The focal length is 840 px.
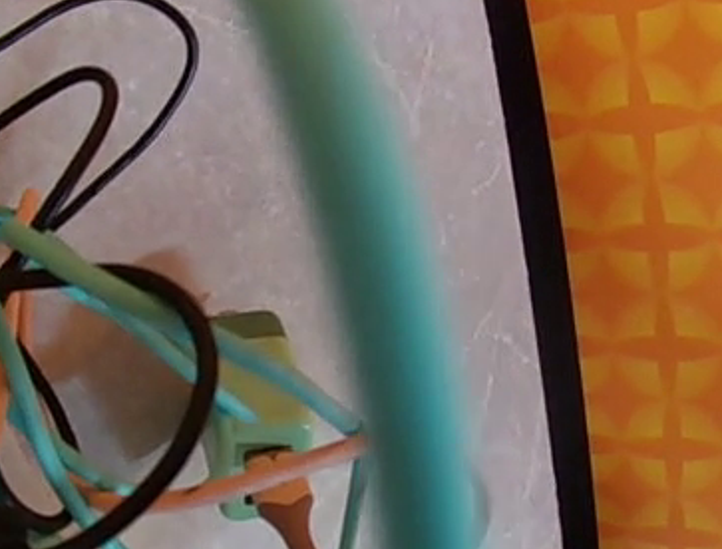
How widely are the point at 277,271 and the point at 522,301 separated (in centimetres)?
20.5

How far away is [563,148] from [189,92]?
1.039ft

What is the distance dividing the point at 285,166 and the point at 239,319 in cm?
7.7

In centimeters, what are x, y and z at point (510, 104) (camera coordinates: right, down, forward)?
(8.7, -10.1, 48.5)

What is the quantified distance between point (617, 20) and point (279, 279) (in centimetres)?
29.8

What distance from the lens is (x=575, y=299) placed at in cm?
54.4

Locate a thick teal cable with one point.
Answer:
(378, 291)

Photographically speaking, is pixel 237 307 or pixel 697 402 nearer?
pixel 237 307

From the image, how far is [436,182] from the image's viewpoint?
1.259ft

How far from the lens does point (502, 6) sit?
471 mm

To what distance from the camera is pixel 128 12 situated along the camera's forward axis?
23.5 cm

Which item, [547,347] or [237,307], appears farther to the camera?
[547,347]

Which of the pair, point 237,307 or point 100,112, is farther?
point 237,307

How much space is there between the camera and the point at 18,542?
0.344ft

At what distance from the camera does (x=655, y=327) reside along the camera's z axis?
0.521 metres

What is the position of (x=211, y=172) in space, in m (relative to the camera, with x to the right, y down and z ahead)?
(-0.048, -0.033, 0.266)

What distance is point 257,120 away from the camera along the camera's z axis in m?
0.284

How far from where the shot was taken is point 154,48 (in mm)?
244
